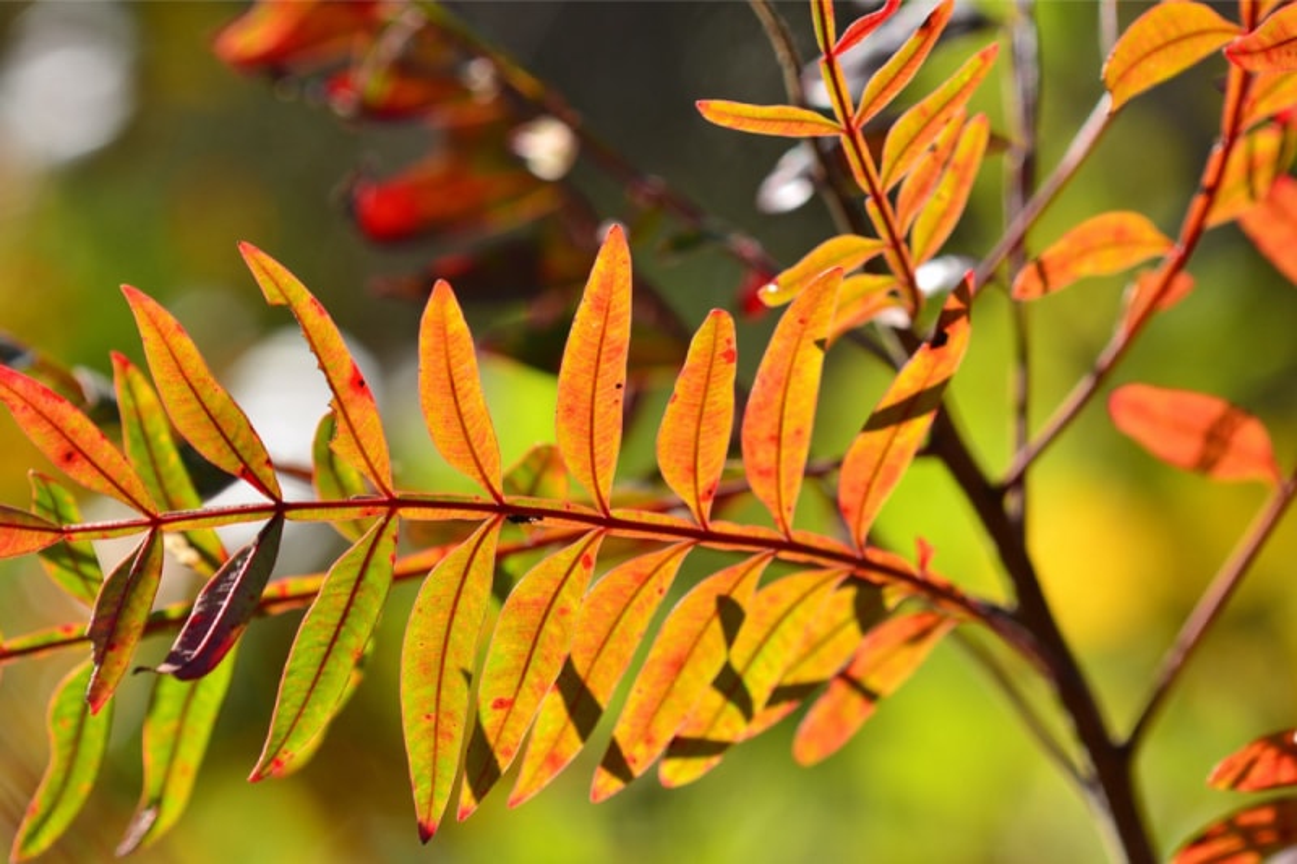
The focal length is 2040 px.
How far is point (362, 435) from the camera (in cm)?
33.6
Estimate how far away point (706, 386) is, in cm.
33.9
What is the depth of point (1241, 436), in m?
0.428
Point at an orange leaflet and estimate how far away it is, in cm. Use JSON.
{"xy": [443, 668], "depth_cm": 33.7}
